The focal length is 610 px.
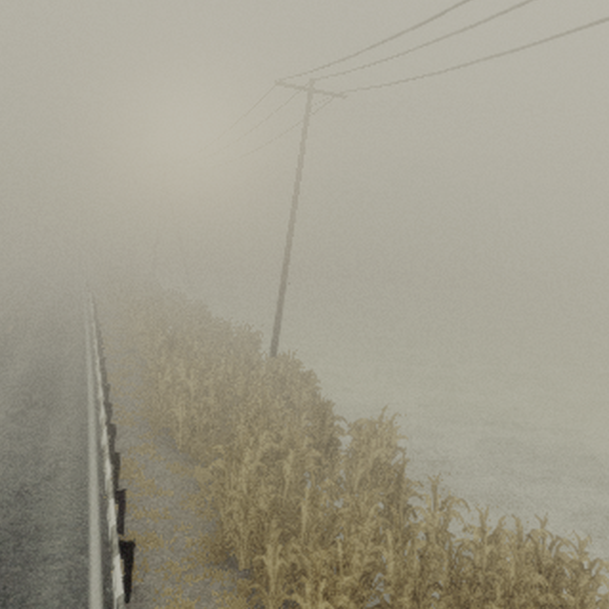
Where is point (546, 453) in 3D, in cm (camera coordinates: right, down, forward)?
(757, 444, 1974)

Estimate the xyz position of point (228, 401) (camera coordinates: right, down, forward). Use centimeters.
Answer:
(-232, 285, 2017)

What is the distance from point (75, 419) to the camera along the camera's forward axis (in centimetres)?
1913

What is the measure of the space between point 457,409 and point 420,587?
14.7 meters

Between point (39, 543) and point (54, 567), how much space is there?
0.93 m

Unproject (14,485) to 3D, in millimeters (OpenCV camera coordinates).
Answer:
(-6117, 3671, 14326)

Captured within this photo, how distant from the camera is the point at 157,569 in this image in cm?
1172

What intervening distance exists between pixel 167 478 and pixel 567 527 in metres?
9.34

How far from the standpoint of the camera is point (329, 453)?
660 inches

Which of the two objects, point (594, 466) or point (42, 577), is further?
point (594, 466)

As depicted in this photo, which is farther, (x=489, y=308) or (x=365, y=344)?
(x=489, y=308)

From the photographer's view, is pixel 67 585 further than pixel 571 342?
No

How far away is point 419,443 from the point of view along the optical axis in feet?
65.5

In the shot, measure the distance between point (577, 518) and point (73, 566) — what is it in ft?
36.1

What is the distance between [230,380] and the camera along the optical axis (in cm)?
2026

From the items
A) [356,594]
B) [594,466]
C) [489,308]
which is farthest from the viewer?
[489,308]

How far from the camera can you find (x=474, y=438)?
2087 cm

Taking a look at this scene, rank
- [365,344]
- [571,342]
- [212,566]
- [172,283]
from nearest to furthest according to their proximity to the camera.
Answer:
[212,566]
[365,344]
[571,342]
[172,283]

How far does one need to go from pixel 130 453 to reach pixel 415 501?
7.33 meters

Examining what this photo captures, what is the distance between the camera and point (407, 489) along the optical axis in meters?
13.5
